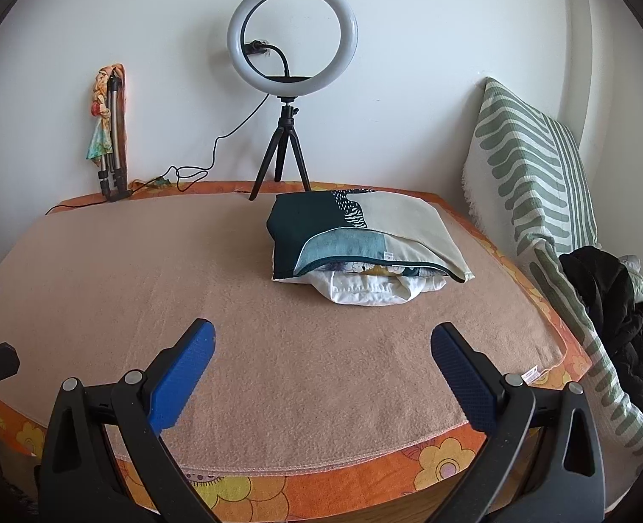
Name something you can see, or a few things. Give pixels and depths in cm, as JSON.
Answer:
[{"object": "folded tripod", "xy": [112, 150], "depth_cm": 42.5}, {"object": "peach towel", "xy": [192, 278], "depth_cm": 31.7}, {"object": "striped cushion", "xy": [527, 159], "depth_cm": 47.8}, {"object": "orange flowered cloth", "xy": [362, 473], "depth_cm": 16.2}]

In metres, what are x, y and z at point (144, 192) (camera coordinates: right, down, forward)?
(-0.430, -0.161, 0.516)

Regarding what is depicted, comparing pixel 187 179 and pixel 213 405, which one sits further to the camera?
pixel 187 179

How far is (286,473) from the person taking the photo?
0.513 ft

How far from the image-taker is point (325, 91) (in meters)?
0.52

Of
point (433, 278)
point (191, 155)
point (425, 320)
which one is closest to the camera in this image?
point (425, 320)

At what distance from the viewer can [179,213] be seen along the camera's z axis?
0.45 metres

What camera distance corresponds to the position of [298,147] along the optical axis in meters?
0.50

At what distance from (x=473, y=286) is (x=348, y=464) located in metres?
0.33

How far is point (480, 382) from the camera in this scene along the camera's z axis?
0.06 m

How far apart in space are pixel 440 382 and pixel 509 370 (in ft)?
0.36

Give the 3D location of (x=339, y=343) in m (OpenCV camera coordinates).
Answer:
(0.019, 0.088, 0.271)

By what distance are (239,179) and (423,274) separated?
1.633 feet

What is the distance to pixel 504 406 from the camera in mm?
54

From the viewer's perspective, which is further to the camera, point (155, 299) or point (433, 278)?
point (433, 278)

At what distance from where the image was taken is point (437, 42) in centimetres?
44.7

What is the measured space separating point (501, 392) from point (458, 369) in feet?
0.07

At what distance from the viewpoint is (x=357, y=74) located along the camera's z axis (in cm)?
49.6
